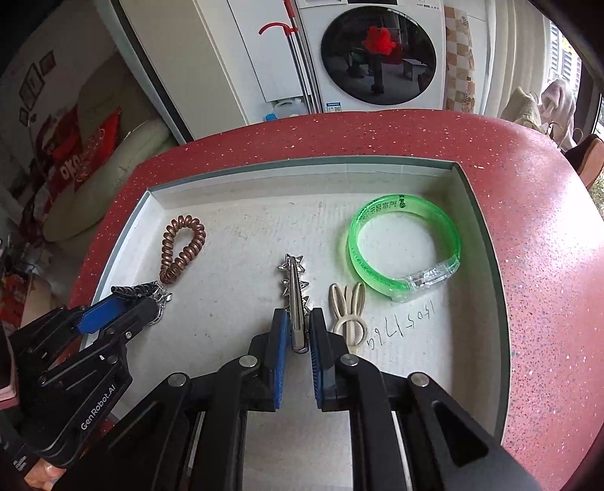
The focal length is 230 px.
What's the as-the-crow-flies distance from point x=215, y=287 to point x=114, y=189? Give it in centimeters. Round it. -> 78 centimeters
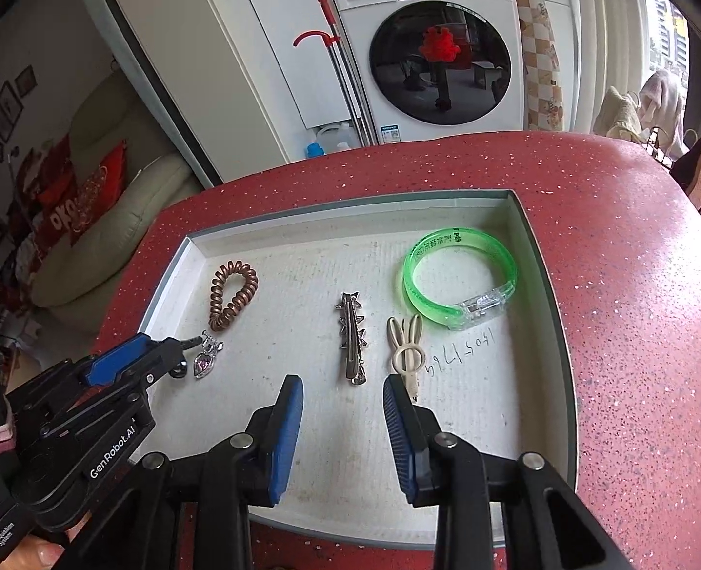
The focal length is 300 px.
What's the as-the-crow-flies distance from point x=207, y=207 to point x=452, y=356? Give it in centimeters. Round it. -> 36 centimeters
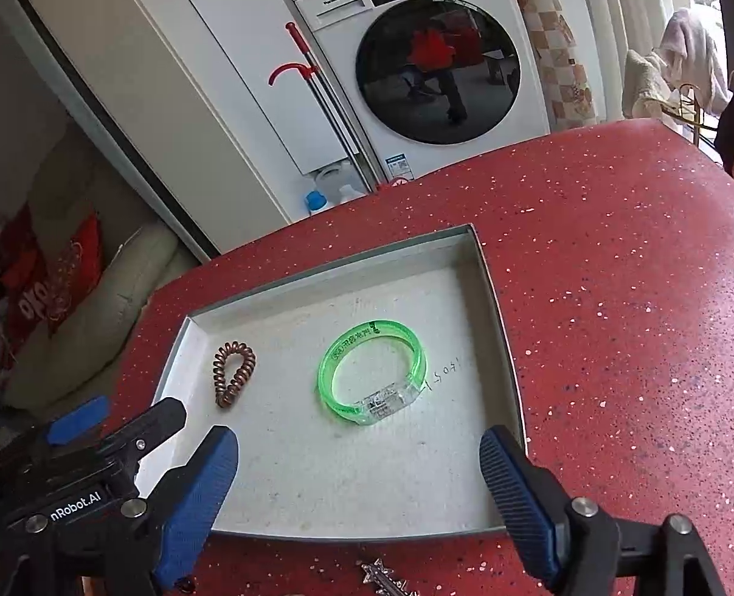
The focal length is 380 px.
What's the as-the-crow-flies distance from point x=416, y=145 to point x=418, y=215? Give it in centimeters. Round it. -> 89 centimeters
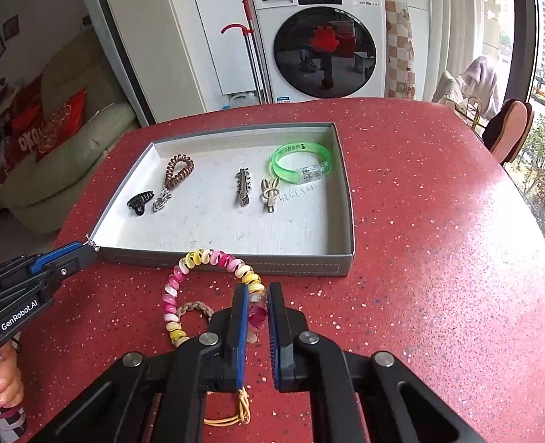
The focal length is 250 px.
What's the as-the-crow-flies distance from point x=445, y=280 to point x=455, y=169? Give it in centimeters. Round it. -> 19 centimeters
